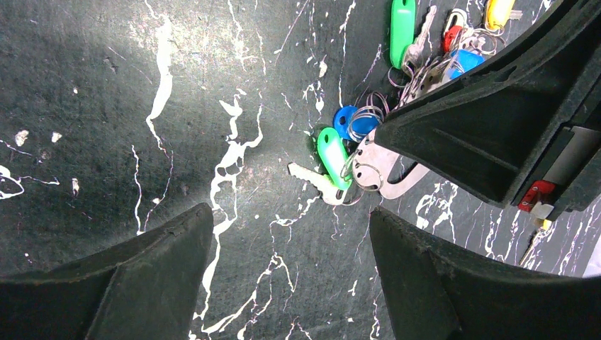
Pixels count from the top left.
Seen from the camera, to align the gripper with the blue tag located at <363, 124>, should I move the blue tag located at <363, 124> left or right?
left
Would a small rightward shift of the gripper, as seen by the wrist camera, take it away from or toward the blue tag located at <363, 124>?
toward
